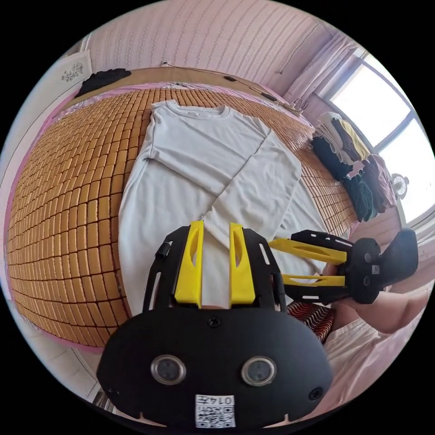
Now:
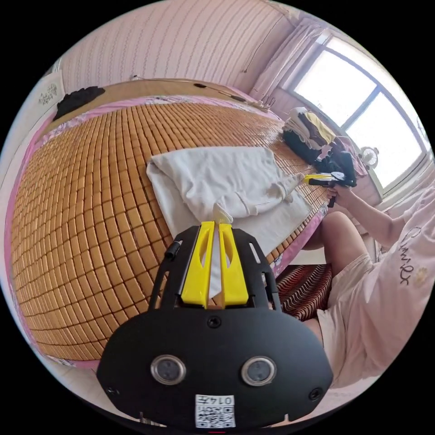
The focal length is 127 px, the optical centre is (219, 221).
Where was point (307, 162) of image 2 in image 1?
[335, 177]
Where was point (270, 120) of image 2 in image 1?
[300, 124]
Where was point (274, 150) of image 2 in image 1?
[300, 155]
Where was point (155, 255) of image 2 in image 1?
[102, 260]
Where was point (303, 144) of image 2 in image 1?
[334, 155]
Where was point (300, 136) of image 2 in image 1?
[331, 145]
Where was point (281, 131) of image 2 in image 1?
[310, 138]
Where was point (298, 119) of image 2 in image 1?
[331, 125]
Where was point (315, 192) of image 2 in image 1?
[338, 215]
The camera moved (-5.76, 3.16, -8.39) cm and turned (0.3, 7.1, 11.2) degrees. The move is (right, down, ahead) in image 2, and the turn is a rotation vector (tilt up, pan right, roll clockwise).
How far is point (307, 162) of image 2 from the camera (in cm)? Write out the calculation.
Match in image 1: (335, 177)
Lens distortion: too large to triangulate
Depth ≈ 62.3 cm
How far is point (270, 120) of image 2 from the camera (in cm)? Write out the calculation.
Match in image 1: (300, 124)
Lens distortion: too large to triangulate
Depth ≈ 79.3 cm
